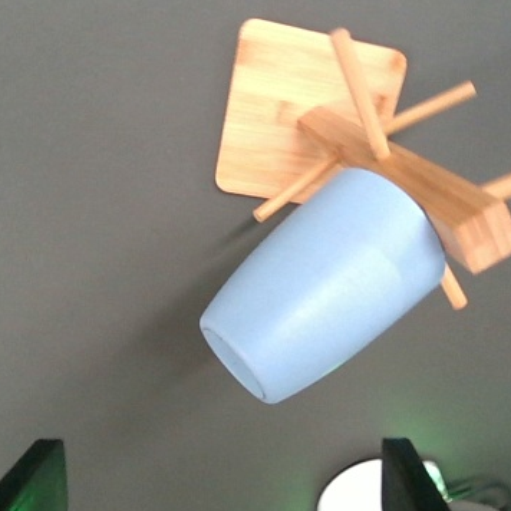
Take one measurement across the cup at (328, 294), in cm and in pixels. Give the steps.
Real span: about 6.9 cm
Edges: (274, 231), (370, 342)
Span in pixels = sqrt((370 - 274)^2 + (342 - 231)^2) = 147 px
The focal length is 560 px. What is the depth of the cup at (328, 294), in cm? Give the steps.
Depth = focal length * real span / span in pixels = 560 * 6.9 / 147 = 26.3 cm
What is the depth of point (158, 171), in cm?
54.0
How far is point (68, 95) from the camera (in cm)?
50.4
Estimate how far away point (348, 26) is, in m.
0.514
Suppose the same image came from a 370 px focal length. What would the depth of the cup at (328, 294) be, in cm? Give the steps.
Depth = focal length * real span / span in pixels = 370 * 6.9 / 147 = 17.4 cm
